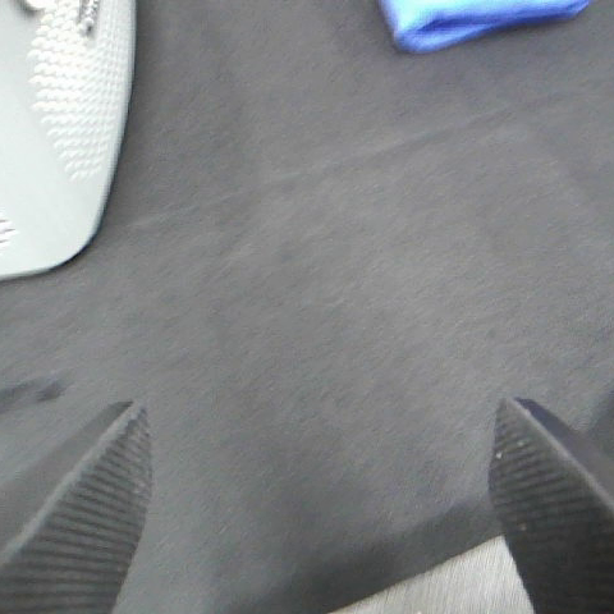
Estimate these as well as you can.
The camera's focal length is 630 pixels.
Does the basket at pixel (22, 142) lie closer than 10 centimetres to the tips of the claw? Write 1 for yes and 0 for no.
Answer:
0
